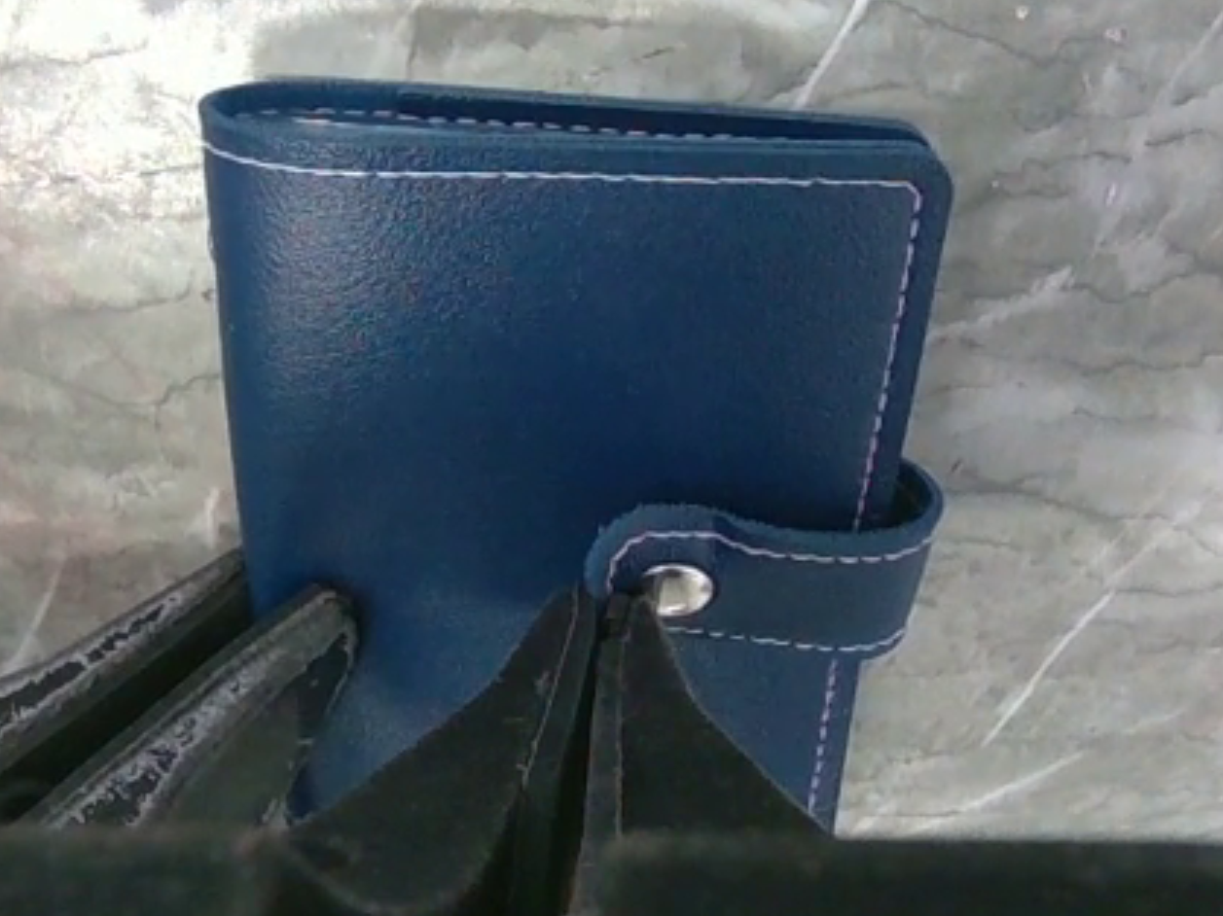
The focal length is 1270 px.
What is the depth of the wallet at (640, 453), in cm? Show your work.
True span ≈ 7.7 cm
Endpoints: (233, 444), (904, 459)
Span in pixels = √((904 − 233)² + (459 − 444)²) = 671 px
Depth = focal length × true span / span in pixels = 1270 × 7.7 / 671 = 14.6 cm
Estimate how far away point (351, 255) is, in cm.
13.1
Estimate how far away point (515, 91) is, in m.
0.14
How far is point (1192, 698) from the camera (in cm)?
18.5
